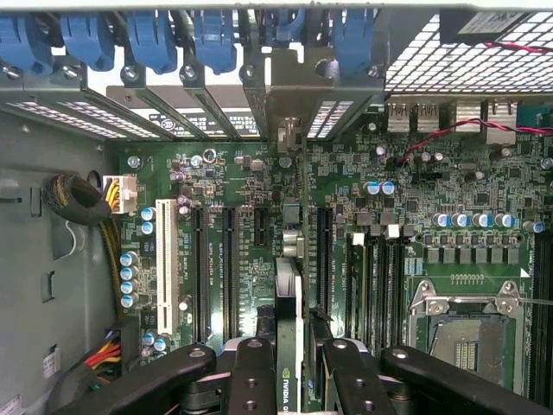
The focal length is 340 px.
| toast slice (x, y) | toast slice not visible |
| green motherboard position in the image | x=258, y=181 |
